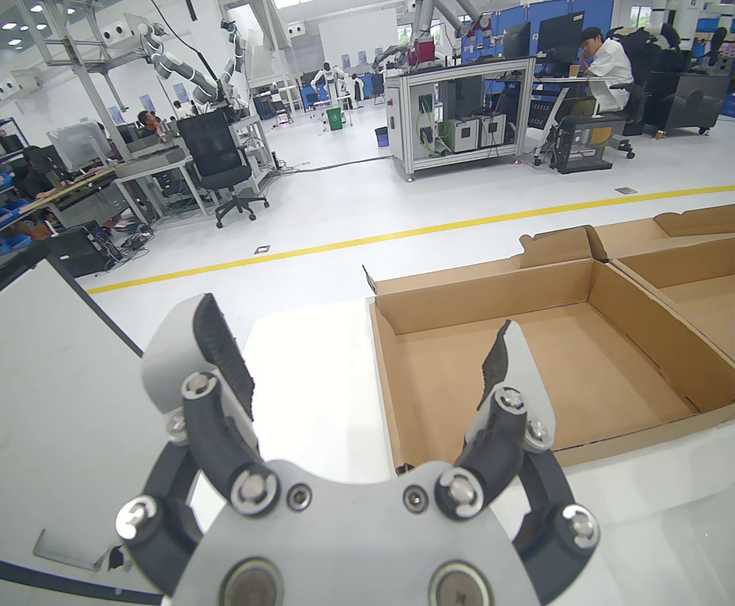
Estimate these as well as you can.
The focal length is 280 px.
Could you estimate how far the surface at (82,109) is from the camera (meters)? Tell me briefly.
3.50m or so.
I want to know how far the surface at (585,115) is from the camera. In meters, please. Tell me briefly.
The depth is 2.44m.
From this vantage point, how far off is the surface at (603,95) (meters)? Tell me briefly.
Roughly 2.42m.
